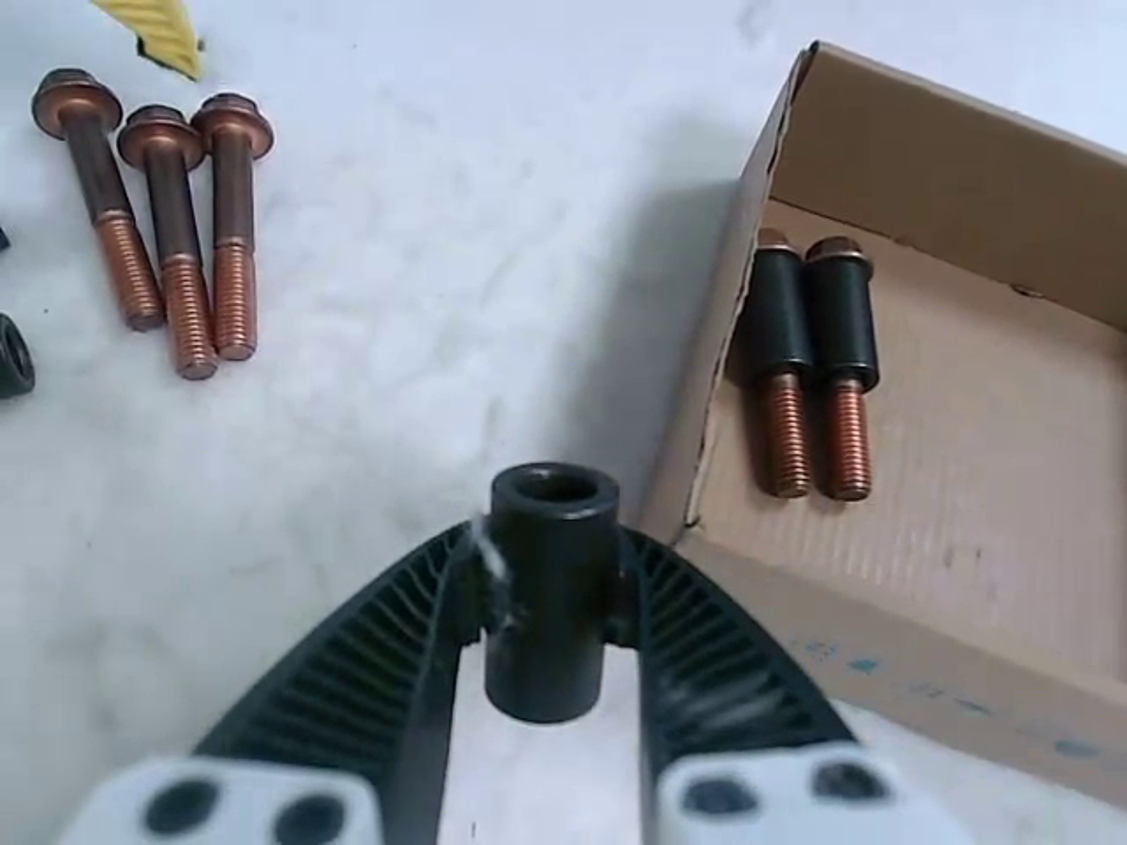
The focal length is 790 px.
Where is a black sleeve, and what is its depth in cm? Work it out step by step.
Pixel: (552, 608)
Endpoints: (553, 463), (553, 722)
Span in the image = 722 − 463 = 259 px
Physical span ≈ 4.1 cm
Distance = focal length × physical span / span in the image = 790 × 4.1 / 259 = 12.5 cm
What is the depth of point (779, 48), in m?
0.29
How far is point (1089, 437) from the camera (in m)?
0.24
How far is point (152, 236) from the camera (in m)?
0.21
